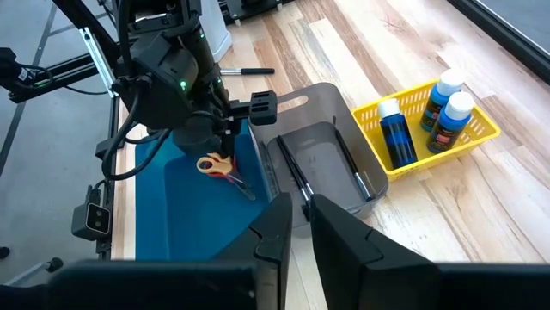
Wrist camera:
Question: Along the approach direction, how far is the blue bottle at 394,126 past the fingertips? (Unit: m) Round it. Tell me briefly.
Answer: That'd be 0.27 m.

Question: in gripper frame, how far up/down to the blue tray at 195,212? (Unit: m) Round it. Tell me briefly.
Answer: Shift 0.18 m down.

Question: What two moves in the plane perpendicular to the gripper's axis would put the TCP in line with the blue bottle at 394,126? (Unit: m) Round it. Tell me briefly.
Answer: Go 0.15 m to the right and 0.04 m down.

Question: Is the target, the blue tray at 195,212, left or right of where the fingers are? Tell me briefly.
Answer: Left, as far as I can tell.

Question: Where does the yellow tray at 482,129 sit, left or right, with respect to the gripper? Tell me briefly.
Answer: Right, I think.

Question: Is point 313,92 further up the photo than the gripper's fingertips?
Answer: Yes.

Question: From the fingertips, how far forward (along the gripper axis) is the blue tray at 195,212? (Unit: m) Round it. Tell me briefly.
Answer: About 0.28 m.

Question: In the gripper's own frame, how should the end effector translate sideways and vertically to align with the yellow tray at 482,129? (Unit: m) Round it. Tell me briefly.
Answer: Shift 0.26 m to the right and 0.04 m down.

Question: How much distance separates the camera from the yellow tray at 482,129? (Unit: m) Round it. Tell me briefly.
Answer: It's about 0.36 m away.

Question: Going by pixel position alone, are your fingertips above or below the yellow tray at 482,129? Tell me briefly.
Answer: In the picture, the fingertips are below the yellow tray at 482,129.

